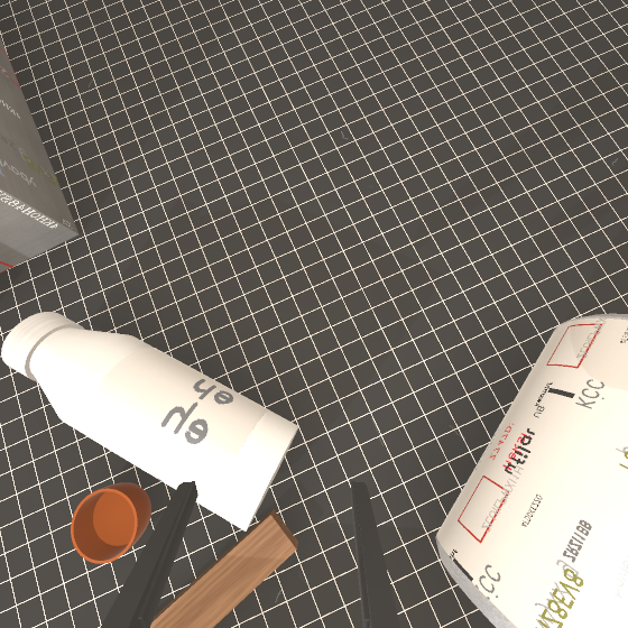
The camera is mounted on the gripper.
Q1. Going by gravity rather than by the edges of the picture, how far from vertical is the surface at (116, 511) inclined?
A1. Approximately 90 degrees

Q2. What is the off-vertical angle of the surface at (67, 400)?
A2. Approximately 69 degrees

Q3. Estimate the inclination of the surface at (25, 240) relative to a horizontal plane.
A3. Approximately 90 degrees

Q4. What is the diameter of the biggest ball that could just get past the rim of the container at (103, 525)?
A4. Approximately 3 centimetres

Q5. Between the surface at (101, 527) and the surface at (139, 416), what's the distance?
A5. Approximately 8 centimetres

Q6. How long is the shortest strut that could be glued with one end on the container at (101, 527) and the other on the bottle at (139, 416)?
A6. Approximately 2 centimetres

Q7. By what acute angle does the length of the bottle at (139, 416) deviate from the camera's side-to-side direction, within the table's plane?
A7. Approximately 27 degrees

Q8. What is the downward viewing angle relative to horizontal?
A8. Approximately 78 degrees

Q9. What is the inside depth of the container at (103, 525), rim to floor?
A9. Approximately 1 centimetre

